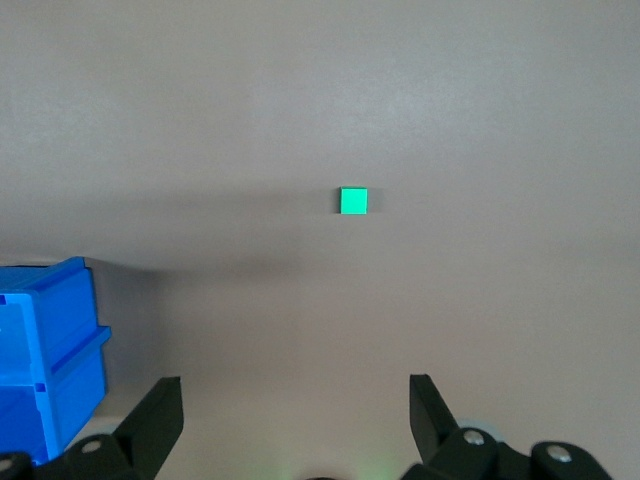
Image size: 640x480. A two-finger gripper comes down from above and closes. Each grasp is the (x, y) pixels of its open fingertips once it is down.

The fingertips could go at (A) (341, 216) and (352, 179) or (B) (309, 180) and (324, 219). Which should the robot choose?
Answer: A

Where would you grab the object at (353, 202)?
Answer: [[333, 199], [372, 199]]

